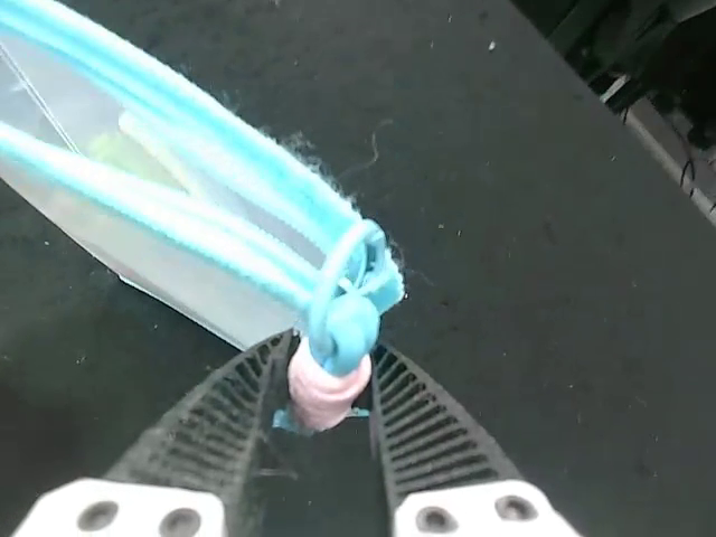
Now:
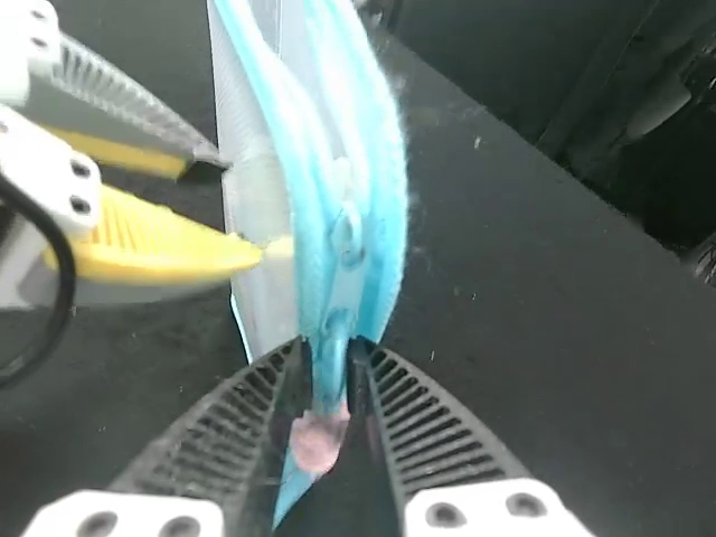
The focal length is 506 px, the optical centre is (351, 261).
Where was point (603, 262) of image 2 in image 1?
[593, 200]
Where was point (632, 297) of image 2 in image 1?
[615, 238]
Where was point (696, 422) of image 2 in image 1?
[650, 368]
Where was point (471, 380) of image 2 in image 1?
[436, 327]
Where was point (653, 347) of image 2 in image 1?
[625, 292]
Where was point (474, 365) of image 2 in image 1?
[441, 312]
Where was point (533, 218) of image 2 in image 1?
[526, 149]
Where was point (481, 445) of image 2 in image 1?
on the gripper
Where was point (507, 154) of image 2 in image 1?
[511, 69]
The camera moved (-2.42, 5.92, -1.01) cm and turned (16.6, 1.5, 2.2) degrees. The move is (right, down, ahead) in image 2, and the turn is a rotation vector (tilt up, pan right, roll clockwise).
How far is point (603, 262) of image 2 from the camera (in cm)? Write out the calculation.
In image 1: (593, 200)
Lens distortion: small
Without the rotation = (593, 200) rotated by (-16.6, -1.5, -2.2) degrees = (578, 339)
Shift in y = 339 - 262 = 77 px
Pixels from centre = 339 - 261 = 78 px
Depth = (focal length * move down - pixels from centre * move ahead) / shift = (506 * 5.92 - 78 * (-1.01)) / 77 = (2995.52 - (-78.78)) / 77 = 3074.3 / 77 = 39.9 cm
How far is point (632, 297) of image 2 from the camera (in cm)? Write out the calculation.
In image 1: (615, 238)
Lens distortion: small
Without the rotation = (615, 238) rotated by (-16.6, -1.5, -2.2) degrees = (607, 376)
Shift in y = 376 - 297 = 79 px
Pixels from centre = 376 - 261 = 115 px
Depth = (focal length * move down - pixels from centre * move ahead) / shift = (506 * 5.92 - 115 * (-1.01)) / 79 = (2995.52 - (-116.15)) / 79 = 3111.67 / 79 = 39.4 cm
